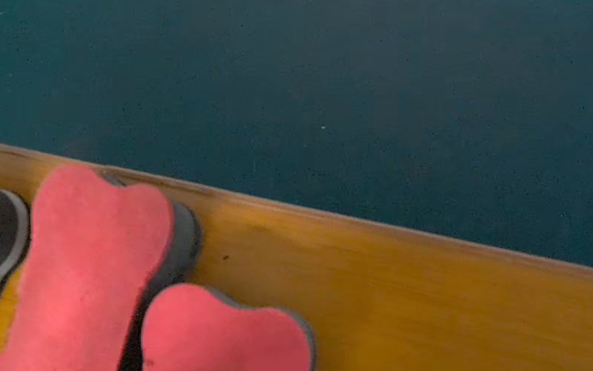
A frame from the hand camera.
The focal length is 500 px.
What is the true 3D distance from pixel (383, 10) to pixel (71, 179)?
Around 23.0 centimeters.
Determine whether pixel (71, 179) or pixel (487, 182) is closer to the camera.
Pixel (71, 179), I think.
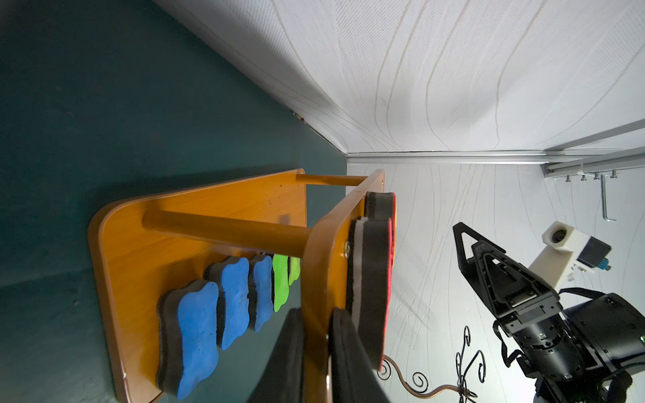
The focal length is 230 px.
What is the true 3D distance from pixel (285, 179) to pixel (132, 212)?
Around 20.3 centimeters.
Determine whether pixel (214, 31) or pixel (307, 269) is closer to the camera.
Pixel (307, 269), I think.
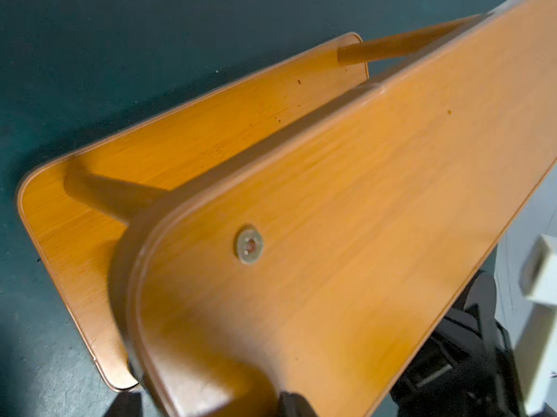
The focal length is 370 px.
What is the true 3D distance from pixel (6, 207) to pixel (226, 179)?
Around 14.2 centimeters.
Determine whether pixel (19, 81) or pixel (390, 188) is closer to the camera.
Pixel (390, 188), I think.
